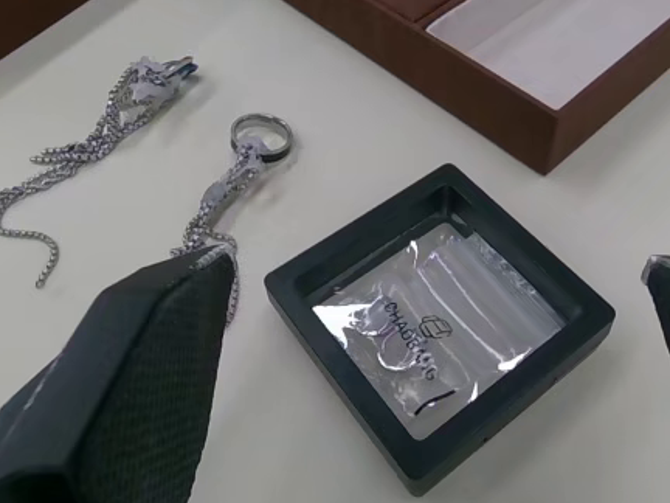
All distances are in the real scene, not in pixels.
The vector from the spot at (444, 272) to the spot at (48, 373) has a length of 12.5 centimetres.
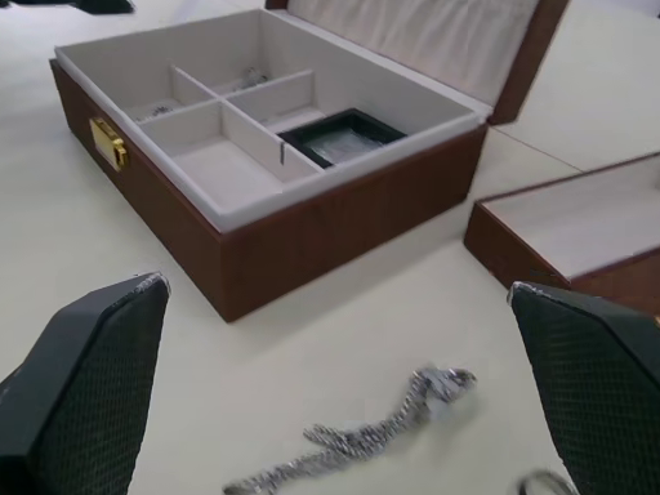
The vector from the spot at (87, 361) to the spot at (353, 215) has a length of 18.7 centimetres.
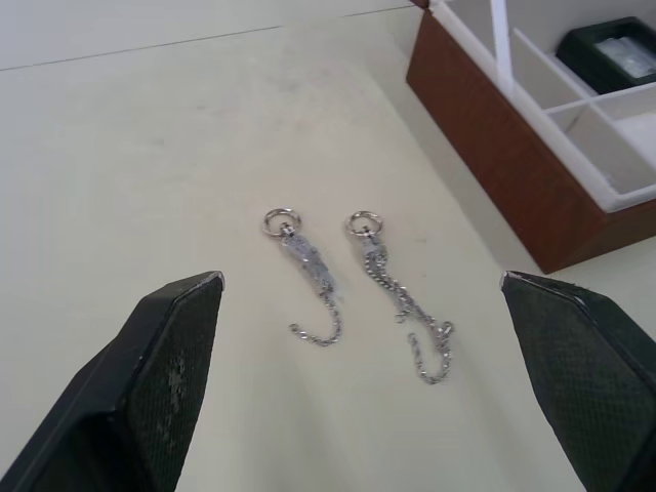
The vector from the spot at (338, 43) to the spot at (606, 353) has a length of 30.7 centimetres.
